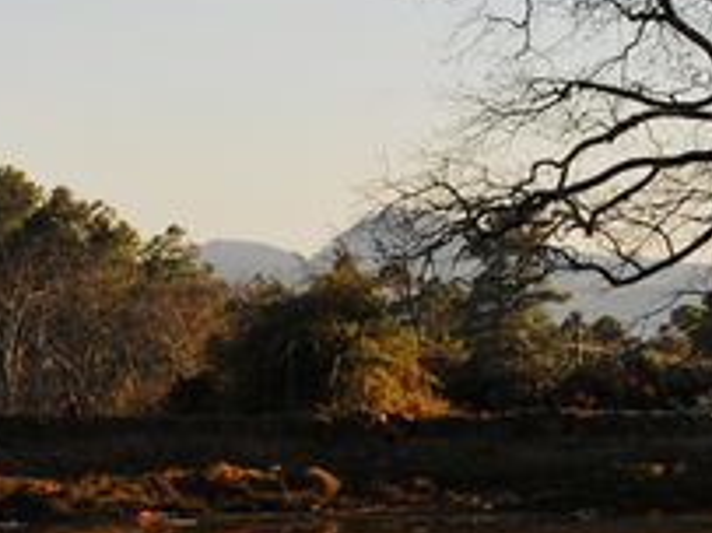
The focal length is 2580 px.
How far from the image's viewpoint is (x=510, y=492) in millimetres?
29815

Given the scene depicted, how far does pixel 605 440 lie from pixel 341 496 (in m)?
3.51

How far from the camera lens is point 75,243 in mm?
63666

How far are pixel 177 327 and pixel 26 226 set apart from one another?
35.8ft

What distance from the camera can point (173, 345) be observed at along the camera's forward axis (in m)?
54.2

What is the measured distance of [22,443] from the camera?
1237 inches

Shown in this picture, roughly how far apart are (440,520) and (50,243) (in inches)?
1390

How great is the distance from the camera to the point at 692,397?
109ft

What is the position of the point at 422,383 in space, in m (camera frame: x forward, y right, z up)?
(33.69, 0.87, -1.53)

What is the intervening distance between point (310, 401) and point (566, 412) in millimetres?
3343

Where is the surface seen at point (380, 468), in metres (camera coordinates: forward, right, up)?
(30.57, 0.30, -2.37)

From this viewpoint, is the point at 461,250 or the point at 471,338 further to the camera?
the point at 471,338

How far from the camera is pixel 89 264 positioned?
60818 millimetres

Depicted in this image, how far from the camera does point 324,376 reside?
3262 centimetres

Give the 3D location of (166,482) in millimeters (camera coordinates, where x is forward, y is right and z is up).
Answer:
(29531, -2115, -2429)

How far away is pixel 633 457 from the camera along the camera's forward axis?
100.0ft

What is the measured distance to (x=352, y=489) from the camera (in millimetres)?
29715

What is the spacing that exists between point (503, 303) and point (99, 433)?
5.45 meters

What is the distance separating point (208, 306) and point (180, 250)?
53.9 ft
